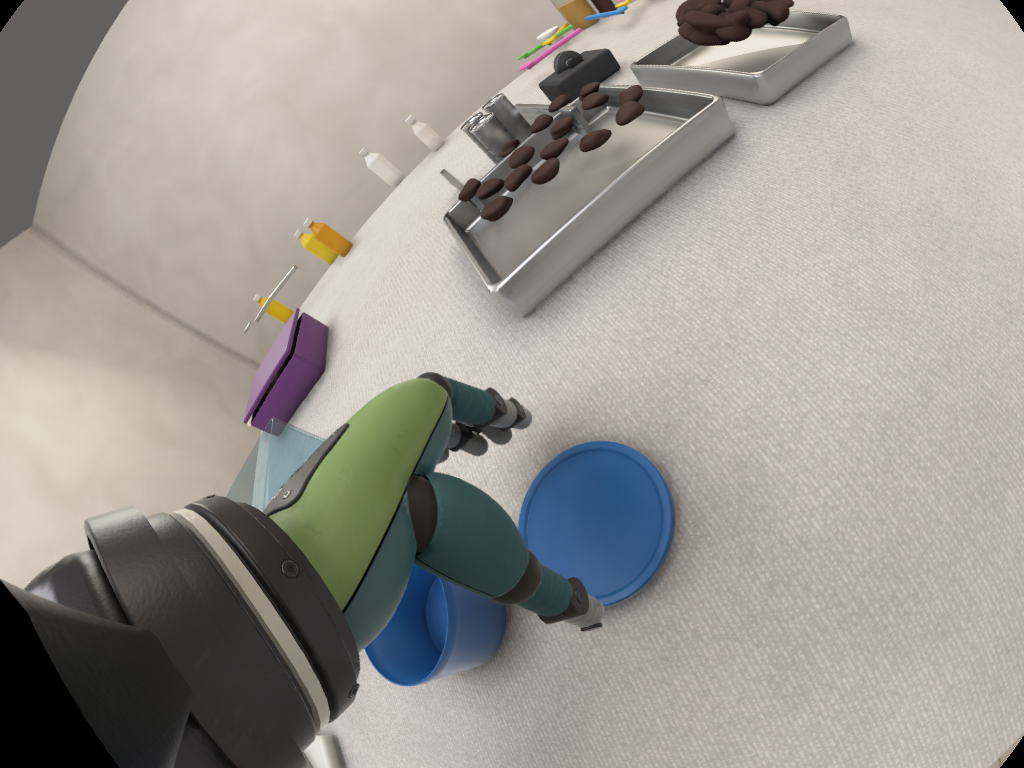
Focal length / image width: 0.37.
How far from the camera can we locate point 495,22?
1295 mm

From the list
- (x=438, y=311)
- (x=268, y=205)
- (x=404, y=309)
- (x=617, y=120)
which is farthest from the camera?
(x=268, y=205)

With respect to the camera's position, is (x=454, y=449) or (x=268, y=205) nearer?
(x=454, y=449)

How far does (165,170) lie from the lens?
1.137m

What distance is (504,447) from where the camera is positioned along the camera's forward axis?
0.289m

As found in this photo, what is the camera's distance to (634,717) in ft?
0.463

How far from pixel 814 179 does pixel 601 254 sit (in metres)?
0.204

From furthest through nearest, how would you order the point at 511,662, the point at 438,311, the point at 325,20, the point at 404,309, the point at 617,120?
1. the point at 325,20
2. the point at 404,309
3. the point at 438,311
4. the point at 617,120
5. the point at 511,662

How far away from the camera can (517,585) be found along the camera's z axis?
0.109 metres

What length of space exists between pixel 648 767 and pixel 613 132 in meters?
0.592

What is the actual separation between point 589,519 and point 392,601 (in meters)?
0.161

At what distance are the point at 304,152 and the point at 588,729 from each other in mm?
2211

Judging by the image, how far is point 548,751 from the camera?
0.153 m

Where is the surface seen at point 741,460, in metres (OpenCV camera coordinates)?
(0.126, 0.042, 0.176)

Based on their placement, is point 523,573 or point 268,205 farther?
point 268,205

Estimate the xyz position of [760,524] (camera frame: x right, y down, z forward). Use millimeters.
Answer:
(129, 73, 155)

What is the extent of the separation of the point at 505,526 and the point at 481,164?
2.229 ft

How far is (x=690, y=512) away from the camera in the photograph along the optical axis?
0.182 metres

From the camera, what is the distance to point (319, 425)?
0.553 meters

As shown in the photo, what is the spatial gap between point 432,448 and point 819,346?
215 millimetres

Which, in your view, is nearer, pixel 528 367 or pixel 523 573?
pixel 523 573

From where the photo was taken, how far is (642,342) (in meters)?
0.250

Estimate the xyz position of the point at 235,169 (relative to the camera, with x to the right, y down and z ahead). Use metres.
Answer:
(-1.440, -1.117, 1.347)
